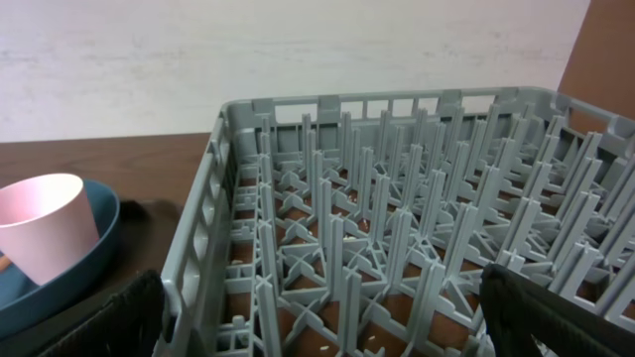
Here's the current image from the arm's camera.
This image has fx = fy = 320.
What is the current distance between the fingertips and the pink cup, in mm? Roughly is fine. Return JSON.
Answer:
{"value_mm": 265}
